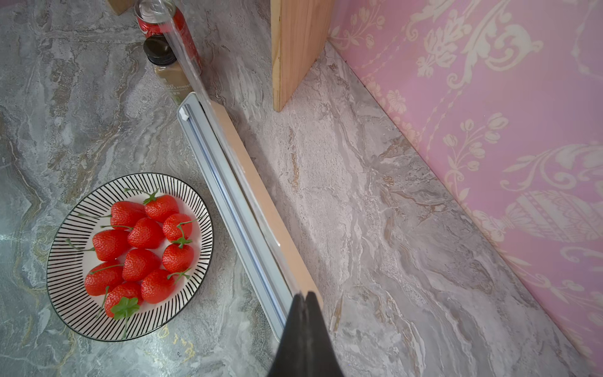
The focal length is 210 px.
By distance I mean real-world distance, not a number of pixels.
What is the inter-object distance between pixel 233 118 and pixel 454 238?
18.22 inches

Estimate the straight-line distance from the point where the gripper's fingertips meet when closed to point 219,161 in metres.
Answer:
0.245

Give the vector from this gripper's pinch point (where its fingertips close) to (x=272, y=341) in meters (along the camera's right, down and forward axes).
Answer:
(-0.044, 0.162, 0.213)

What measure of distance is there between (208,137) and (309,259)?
0.235m

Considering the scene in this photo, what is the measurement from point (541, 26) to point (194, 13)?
1.902 ft

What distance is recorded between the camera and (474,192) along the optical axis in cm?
38.2

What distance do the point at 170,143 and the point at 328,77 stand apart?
33.8 cm

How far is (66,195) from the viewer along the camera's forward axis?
330mm

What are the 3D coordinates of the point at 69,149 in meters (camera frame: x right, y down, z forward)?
(-0.385, -0.054, 0.349)

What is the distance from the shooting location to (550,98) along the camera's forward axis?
0.246m

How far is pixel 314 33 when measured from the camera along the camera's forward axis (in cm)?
37.4

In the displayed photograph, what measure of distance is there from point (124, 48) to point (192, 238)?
388 millimetres

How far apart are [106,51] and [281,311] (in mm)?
546

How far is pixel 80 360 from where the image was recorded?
275 millimetres

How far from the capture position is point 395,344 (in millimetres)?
327

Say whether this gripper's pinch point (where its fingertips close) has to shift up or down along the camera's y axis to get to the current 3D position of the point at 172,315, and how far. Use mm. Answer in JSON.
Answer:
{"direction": "down", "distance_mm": 103}

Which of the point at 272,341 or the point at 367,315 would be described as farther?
the point at 367,315

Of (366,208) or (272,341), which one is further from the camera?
(366,208)

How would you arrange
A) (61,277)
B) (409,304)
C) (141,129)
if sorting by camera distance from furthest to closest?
(141,129), (409,304), (61,277)

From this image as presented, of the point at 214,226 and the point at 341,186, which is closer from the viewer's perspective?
the point at 214,226

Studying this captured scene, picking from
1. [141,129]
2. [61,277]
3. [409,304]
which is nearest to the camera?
[61,277]

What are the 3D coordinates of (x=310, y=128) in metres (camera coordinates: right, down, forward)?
(0.018, -0.105, 0.418)

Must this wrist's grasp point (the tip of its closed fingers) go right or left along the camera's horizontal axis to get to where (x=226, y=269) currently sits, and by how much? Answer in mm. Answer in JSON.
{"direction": "left", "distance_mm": 117}

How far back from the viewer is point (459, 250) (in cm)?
38.3

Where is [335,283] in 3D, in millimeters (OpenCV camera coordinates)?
(55, 148, 342)

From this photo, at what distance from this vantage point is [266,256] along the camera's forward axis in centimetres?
26.7

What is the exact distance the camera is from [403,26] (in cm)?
34.9
